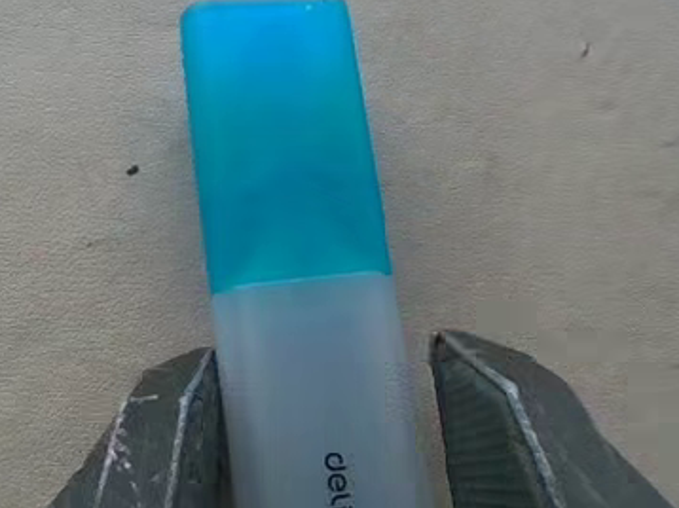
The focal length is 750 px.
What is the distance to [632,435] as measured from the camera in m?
0.11

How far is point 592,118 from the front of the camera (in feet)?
0.42

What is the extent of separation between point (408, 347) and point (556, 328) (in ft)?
0.07

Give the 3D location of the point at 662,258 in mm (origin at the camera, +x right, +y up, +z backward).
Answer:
(50, -1, -122)

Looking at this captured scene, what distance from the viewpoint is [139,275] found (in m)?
0.10

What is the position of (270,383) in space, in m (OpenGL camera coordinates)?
(-0.008, -0.015, -0.087)

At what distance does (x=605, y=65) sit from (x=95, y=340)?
0.10m

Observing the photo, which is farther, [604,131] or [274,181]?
[604,131]

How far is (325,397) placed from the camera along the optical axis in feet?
0.29

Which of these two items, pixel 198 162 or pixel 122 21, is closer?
pixel 198 162

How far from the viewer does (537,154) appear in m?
0.12

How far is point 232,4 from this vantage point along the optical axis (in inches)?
3.89

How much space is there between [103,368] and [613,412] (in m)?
0.07

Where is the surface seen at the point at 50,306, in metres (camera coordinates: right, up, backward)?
(-0.040, -0.007, -0.101)

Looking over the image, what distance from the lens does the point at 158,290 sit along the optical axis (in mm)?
105

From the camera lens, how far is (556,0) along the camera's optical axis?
0.446ft

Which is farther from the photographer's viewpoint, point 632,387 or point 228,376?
point 632,387

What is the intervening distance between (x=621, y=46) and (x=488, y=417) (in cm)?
8.4

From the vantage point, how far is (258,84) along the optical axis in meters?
0.10

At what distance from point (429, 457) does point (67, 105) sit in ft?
0.24

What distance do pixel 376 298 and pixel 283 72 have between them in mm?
31
